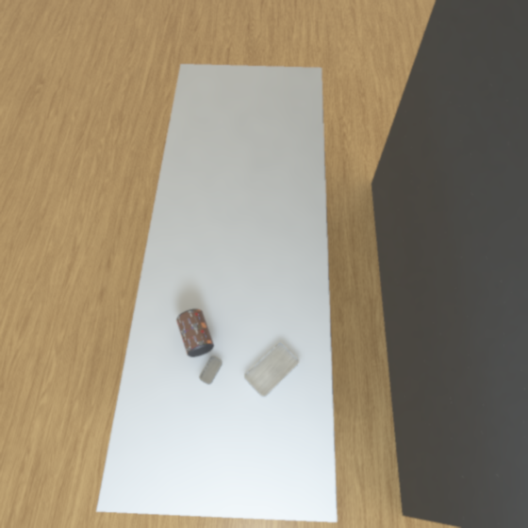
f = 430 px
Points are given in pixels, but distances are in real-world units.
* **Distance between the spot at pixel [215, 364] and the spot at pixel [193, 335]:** 104 mm
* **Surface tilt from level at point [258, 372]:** 1°
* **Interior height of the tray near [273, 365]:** 11 mm
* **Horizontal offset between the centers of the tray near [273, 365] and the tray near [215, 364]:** 161 mm
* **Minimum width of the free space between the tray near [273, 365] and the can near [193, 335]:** 106 mm
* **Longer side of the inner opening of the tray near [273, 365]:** 132 mm
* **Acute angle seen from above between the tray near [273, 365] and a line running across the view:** 44°
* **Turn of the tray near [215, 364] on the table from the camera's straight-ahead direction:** 27°
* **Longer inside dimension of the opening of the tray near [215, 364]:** 63 mm
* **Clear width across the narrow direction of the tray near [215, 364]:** 28 mm
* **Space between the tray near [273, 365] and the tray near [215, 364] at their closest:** 66 mm
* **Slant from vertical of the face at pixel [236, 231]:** 90°
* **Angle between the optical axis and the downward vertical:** 27°
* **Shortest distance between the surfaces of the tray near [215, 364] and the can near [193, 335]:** 13 mm
